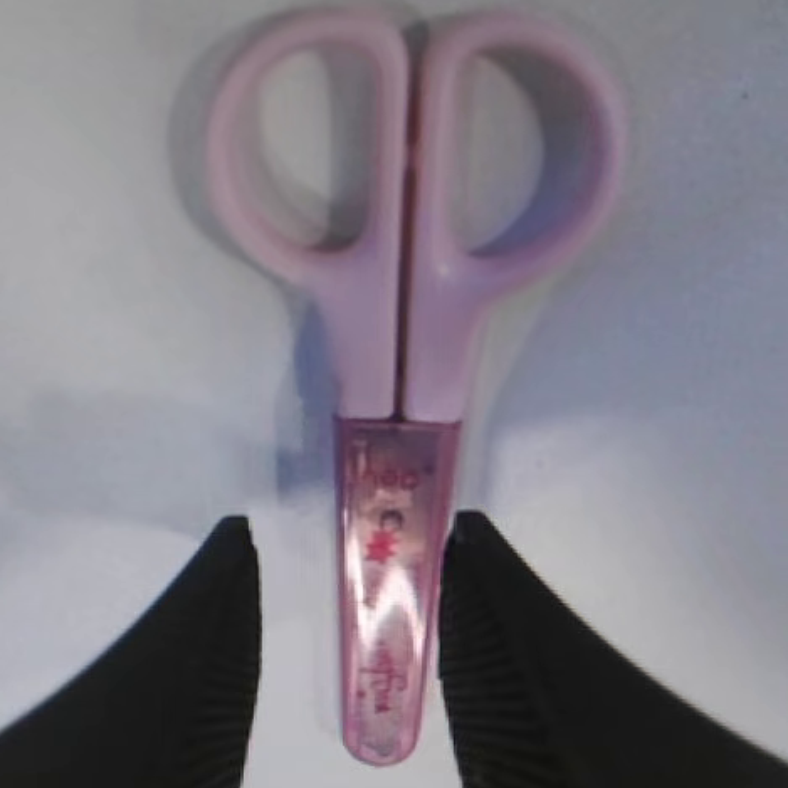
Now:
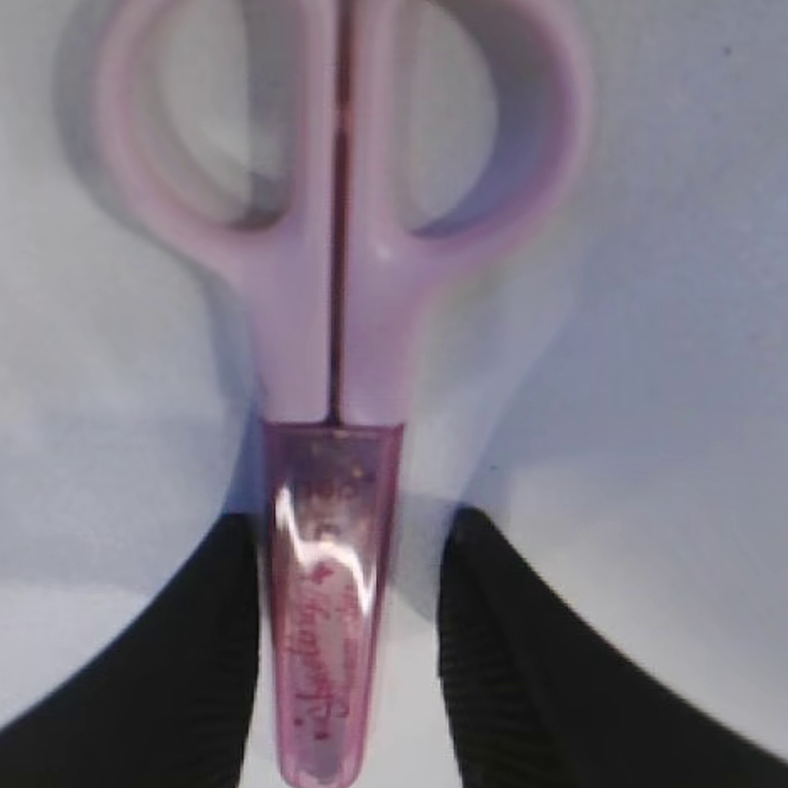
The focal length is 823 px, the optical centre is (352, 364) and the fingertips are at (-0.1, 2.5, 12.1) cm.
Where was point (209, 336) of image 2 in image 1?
[289, 343]
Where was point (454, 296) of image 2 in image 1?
[505, 309]
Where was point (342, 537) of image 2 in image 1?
[404, 522]
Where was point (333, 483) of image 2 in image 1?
[397, 472]
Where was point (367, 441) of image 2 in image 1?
[427, 435]
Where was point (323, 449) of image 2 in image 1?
[388, 442]
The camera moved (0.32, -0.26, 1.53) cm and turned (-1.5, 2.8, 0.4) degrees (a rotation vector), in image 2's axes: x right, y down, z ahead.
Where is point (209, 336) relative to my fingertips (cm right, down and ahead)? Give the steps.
In image 1: (289, 343)
Lens distortion: small
Without the rotation = (289, 343) rotated by (1.5, -2.8, -0.4) degrees = (248, 322)
Shift in x = 248 - 209 = 39 px
Pixels from centre = 248 - 352 = -104 px
Depth = (focal length * move right - pixels from centre * move ahead) / shift = (823 * 0.32 - (-104) * 1.53) / 39 = (263.36 - (-159.12)) / 39 = 422.48 / 39 = 10.8 cm
Right of the camera = (x - centre x) * depth / focal length = (209 - 352) * 10.8 / 823 = -1.9 cm
Down from the camera = (y - centre y) * depth / focal length = (336 - 364) * 10.8 / 823 = -0.4 cm
From the fingertips = (right, down, depth) - fingertips = (-1.9, -0.4, 10.8) - (-0.1, 2.5, 12.1) = (-1.8, -2.9, -1.3) cm
Would the fingertips close on that exact spot? no
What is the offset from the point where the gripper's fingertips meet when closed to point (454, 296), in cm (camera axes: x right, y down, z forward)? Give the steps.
In image 1: (505, 309)
Lens distortion: small
Without the rotation = (505, 309) rotated by (1.5, -2.8, -0.4) degrees = (464, 287)
Shift in x = 464 - 454 = 10 px
Pixels from centre = 464 - 352 = 112 px
Depth = (focal length * move right - pixels from centre * move ahead) / shift = (823 * 0.32 - 112 * 1.53) / 10 = (263.36 - 171.36) / 10 = 92 / 10 = 9.2 cm
Right of the camera = (x - centre x) * depth / focal length = (454 - 352) * 9.2 / 823 = 1.1 cm
Down from the camera = (y - centre y) * depth / focal length = (296 - 364) * 9.2 / 823 = -0.8 cm
From the fingertips = (right, down, depth) - fingertips = (1.1, -0.8, 9.2) - (-0.1, 2.5, 12.1) = (1.2, -3.3, -2.9) cm
Would the fingertips close on that exact spot? no
